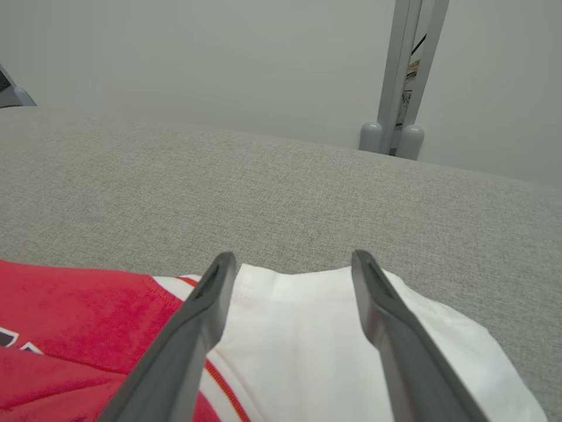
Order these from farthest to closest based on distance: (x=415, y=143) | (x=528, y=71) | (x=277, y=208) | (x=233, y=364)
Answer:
(x=415, y=143) > (x=528, y=71) > (x=277, y=208) > (x=233, y=364)

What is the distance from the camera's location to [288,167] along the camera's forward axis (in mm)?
277

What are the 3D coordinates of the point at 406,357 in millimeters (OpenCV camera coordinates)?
(30, 35, 65)

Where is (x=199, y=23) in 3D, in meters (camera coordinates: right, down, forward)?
(-0.140, -0.320, 0.516)

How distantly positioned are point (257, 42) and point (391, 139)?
0.935 feet

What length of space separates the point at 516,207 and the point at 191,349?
0.246m

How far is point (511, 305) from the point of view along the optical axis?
0.495 ft

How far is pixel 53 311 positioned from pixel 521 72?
570mm

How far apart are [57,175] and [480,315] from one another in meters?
0.401

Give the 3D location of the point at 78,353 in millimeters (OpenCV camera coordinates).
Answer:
(-97, 68, 133)

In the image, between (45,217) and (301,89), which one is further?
(301,89)

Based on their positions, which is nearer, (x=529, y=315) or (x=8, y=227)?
(x=529, y=315)

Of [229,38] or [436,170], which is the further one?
[229,38]

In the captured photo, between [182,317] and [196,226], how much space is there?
158 millimetres

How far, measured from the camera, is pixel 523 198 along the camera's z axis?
0.709ft

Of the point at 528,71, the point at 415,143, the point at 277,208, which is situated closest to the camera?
the point at 277,208

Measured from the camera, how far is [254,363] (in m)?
0.142

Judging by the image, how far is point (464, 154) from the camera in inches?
19.63

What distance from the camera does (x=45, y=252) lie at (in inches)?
8.97

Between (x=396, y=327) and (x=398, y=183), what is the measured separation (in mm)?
192

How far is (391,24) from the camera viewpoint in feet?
1.357

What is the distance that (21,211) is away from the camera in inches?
10.84

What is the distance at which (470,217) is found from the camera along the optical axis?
204 mm
